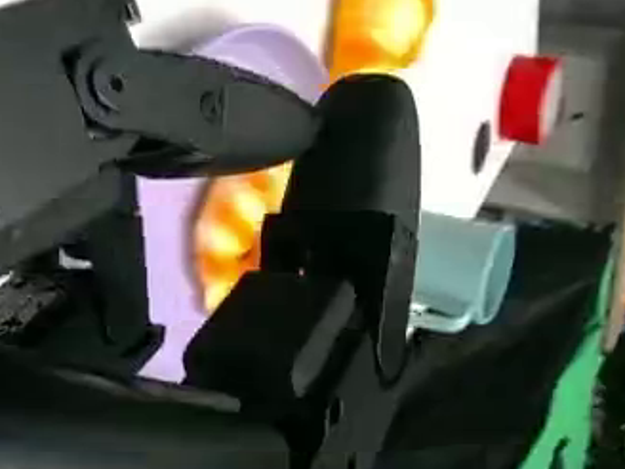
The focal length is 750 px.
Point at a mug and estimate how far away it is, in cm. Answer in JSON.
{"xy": [465, 256], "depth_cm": 55.9}
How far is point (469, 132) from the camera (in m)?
0.75
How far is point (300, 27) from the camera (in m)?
0.42
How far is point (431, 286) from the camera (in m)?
0.57
